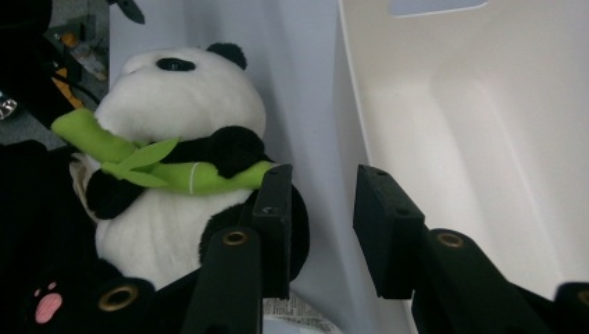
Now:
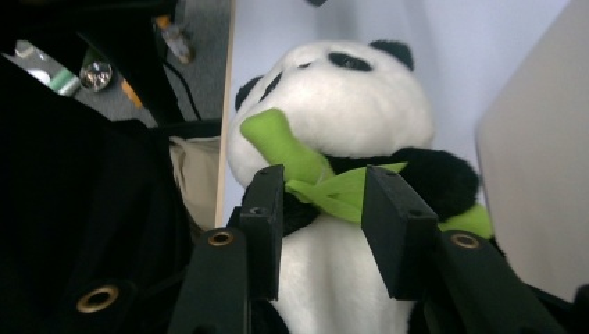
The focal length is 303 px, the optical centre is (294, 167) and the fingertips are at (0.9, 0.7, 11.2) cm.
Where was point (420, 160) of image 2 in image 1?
[216, 136]
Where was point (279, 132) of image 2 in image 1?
[85, 127]
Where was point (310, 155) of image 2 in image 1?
[119, 141]
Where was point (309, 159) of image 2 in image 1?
[117, 144]
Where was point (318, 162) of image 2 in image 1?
[127, 146]
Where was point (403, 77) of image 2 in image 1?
[222, 72]
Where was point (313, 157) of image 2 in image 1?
[122, 143]
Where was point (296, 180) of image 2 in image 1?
[107, 162]
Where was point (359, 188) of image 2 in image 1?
[154, 160]
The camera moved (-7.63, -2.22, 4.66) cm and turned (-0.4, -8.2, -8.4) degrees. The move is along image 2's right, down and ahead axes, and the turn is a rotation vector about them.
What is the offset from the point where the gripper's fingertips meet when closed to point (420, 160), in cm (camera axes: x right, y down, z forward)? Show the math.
Match in image 1: (216, 136)
Lens distortion: small
Corrected for the turn = (216, 136) rotated by (0.4, 8.2, 8.4) degrees = (266, 127)
Disparity in x = 266 - 420 = -154 px
Pixels from centre = 266 - 294 = -28 px
Depth = (focal length · move right - pixels from centre · move ahead) / disparity = (303 · (-7.63) - (-28) · 4.66) / (-154) = (-2311.89 - (-130.48)) / (-154) = -2181.41 / (-154) = 14.2 cm
Right of the camera = (x - centre x) · depth / focal length = (420 - 294) · 14.2 / 303 = 5.9 cm
Down from the camera = (y - centre y) · depth / focal length = (160 - 167) · 14.2 / 303 = -0.3 cm
Offset = (right, down, depth) - fingertips = (5.9, -0.3, 14.2) - (0.9, 0.7, 11.2) = (5.0, -1.0, 3.0) cm
Between the fingers? no
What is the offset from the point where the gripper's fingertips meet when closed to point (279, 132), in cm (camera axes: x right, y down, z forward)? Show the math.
Match in image 1: (85, 127)
Lens distortion: small
Corrected for the turn = (85, 127) rotated by (0.4, 8.2, 8.4) degrees = (151, 103)
Disparity in x = 151 - 279 = -128 px
Pixels from centre = 151 - 294 = -143 px
Depth = (focal length · move right - pixels from centre · move ahead) / disparity = (303 · (-7.63) - (-143) · 4.66) / (-128) = (-2311.89 - (-666.38)) / (-128) = -1645.51 / (-128) = 12.9 cm
Right of the camera = (x - centre x) · depth / focal length = (279 - 294) · 12.9 / 303 = -0.6 cm
Down from the camera = (y - centre y) · depth / focal length = (132 - 167) · 12.9 / 303 = -1.5 cm
Offset = (right, down, depth) - fingertips = (-0.6, -1.5, 12.9) - (0.9, 0.7, 11.2) = (-1.5, -2.2, 1.7) cm
Between the fingers? no
